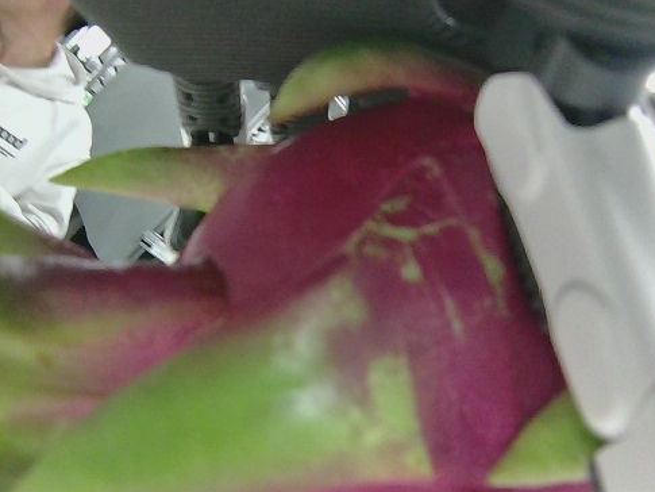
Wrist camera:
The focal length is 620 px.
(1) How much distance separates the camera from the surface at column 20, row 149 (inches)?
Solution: about 48.9 inches
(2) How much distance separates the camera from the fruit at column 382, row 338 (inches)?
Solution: about 3.3 inches
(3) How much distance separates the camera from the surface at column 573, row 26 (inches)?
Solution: about 2.7 inches
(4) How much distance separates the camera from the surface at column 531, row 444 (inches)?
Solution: about 3.1 inches
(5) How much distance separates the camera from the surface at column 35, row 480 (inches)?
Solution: about 3.4 inches
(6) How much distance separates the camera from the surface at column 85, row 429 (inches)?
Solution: about 3.4 inches
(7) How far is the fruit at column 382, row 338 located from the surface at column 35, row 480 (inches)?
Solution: about 2.1 inches
